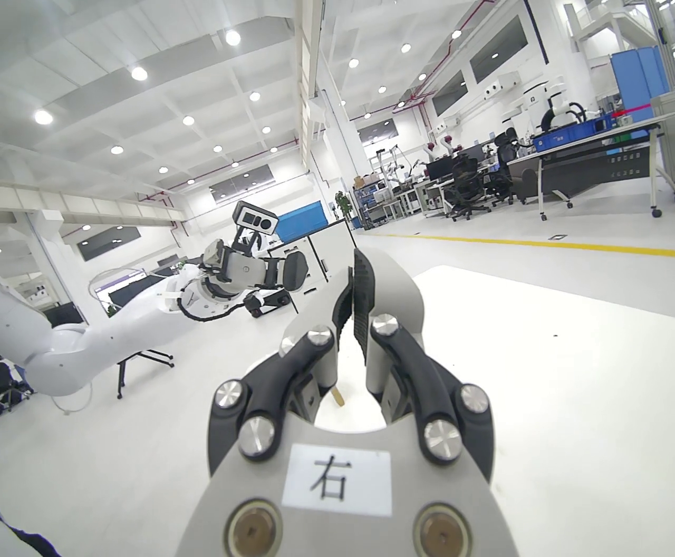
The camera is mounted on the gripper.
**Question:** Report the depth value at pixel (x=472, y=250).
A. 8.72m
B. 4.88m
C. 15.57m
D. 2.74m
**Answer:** D

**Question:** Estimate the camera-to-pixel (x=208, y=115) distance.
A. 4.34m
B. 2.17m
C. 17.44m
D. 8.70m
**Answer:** A

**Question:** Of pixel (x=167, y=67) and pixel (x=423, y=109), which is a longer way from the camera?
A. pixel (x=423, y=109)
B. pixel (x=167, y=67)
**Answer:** A

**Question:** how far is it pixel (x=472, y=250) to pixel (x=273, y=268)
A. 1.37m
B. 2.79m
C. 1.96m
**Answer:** B

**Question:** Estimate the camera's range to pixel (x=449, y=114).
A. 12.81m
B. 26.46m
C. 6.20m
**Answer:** C

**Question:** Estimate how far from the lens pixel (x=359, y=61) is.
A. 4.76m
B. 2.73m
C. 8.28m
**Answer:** A

